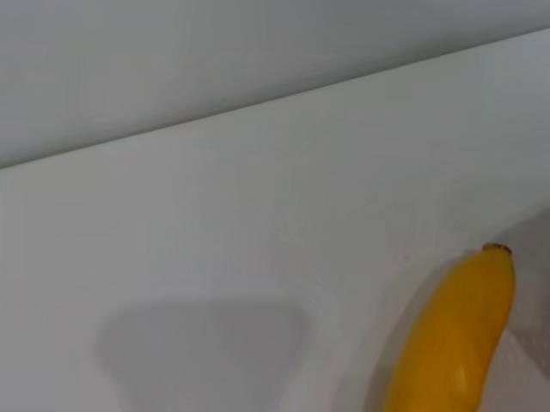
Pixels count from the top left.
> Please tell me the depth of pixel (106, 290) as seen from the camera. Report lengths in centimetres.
32.6 centimetres
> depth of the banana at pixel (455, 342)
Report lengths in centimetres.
25.0 centimetres
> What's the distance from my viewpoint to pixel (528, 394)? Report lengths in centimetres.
27.6 centimetres
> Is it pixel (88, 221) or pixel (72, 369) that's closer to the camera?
Pixel (72, 369)
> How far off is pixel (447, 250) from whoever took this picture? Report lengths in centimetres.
32.4 centimetres
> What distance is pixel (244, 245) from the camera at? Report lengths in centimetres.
33.2 centimetres
